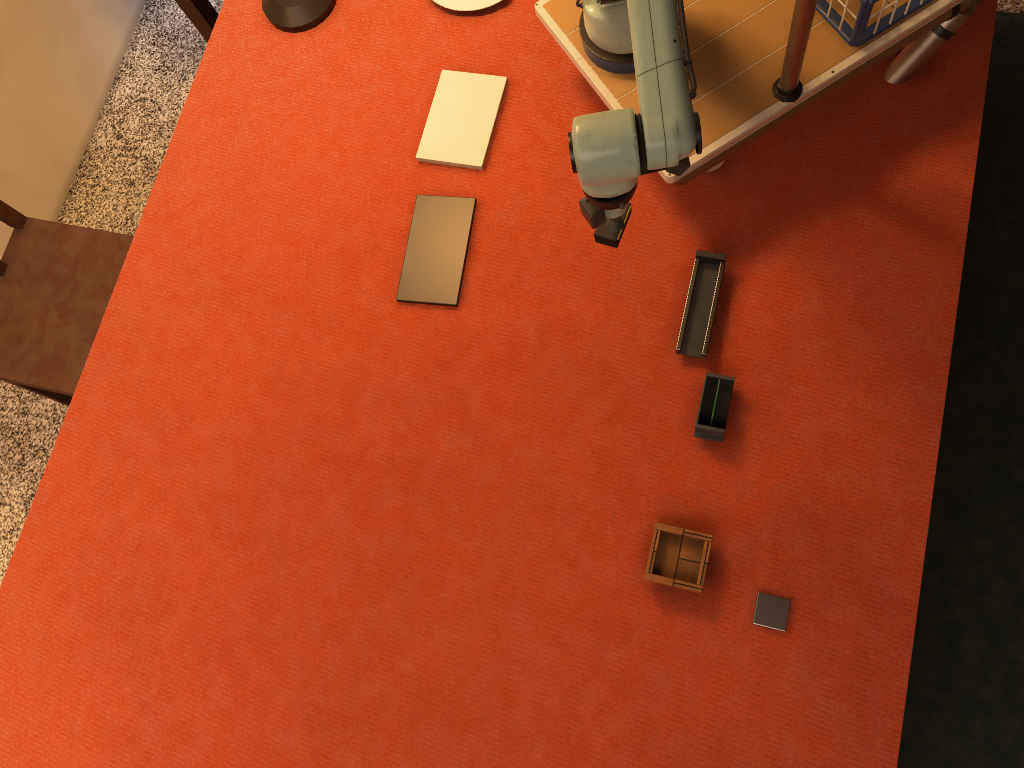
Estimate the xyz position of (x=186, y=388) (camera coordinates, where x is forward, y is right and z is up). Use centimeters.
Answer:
(180.1, -67.8, -0.9)

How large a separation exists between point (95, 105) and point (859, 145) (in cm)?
256.1

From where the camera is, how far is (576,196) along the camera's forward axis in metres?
1.77

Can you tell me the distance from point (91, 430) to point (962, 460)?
2084 mm

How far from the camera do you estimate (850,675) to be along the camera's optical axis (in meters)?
1.44

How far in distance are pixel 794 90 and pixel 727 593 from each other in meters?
0.88

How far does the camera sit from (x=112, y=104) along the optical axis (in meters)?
3.05

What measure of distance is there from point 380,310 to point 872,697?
45.11 inches

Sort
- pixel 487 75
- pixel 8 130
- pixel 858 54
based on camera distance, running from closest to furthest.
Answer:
pixel 858 54
pixel 487 75
pixel 8 130

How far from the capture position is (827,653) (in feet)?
4.77

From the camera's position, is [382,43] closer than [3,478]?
Yes

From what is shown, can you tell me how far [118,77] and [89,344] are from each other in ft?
4.49

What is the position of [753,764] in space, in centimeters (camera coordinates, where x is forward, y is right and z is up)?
(142.6, 39.8, -62.7)

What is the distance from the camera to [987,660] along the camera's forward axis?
6.857 ft

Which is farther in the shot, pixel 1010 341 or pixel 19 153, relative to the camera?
pixel 19 153

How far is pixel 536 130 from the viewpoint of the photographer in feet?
6.01

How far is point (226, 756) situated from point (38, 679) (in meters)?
0.42

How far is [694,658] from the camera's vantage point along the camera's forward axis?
1.49 m

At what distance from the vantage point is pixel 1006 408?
88.36 inches

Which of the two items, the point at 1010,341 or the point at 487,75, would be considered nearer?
the point at 487,75

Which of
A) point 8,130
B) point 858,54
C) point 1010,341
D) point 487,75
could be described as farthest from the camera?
point 8,130

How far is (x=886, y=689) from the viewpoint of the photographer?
1424 millimetres

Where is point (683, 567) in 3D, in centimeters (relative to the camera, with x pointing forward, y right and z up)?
(150.5, 29.8, -31.9)
